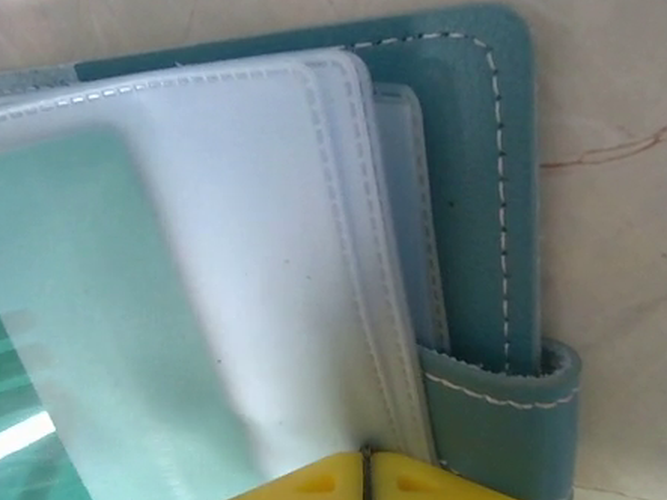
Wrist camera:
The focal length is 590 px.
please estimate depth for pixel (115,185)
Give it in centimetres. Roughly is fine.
about 8 centimetres

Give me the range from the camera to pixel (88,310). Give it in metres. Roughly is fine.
about 0.09 metres

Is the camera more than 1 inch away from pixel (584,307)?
yes

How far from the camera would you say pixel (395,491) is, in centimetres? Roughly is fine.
about 7 centimetres

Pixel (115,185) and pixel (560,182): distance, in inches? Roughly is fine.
about 2 inches

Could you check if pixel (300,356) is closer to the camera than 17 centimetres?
yes

